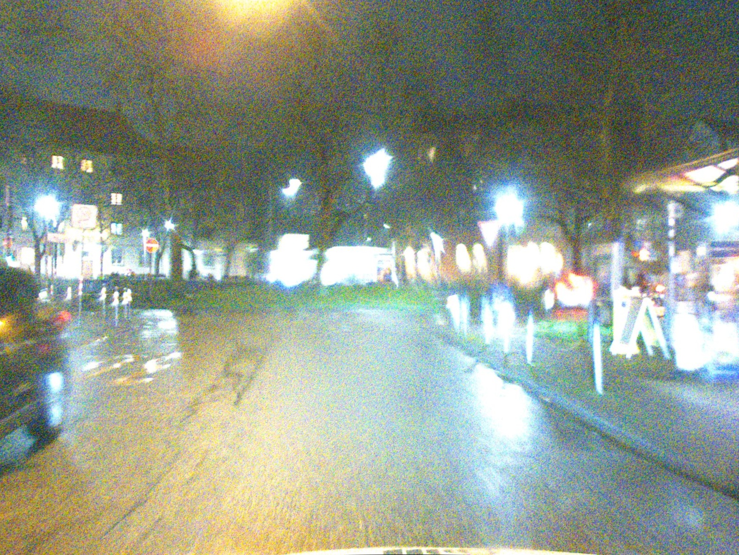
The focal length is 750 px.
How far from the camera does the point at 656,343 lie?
13269mm

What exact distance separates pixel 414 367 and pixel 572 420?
3.97 m

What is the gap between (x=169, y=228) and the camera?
33.2 m

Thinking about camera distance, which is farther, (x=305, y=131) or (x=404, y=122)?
(x=305, y=131)

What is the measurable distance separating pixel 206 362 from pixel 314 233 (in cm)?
1991

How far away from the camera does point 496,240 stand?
23.0 m

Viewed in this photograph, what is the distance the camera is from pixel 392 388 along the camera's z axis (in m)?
9.76

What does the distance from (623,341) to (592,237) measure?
2.32 m

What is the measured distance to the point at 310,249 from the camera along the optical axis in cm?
3192

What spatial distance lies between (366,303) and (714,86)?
61.2 feet

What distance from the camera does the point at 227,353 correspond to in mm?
13808

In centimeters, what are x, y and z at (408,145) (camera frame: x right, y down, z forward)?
(174, -557, 3312)

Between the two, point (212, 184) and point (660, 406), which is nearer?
point (660, 406)

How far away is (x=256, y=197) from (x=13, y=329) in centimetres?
2687

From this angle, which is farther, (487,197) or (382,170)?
(382,170)

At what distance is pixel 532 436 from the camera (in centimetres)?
711

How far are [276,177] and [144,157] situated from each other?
20.4ft

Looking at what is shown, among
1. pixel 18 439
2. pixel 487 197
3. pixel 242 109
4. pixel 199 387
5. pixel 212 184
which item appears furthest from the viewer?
pixel 212 184

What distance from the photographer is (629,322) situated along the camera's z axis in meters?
13.3

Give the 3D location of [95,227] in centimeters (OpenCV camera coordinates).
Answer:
(-724, -126, 2007)

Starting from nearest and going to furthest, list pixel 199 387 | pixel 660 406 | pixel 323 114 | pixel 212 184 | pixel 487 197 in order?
pixel 660 406 < pixel 199 387 < pixel 487 197 < pixel 323 114 < pixel 212 184

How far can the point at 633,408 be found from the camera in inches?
310

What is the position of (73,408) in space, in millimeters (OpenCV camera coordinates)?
(-2710, 1139, 6974)
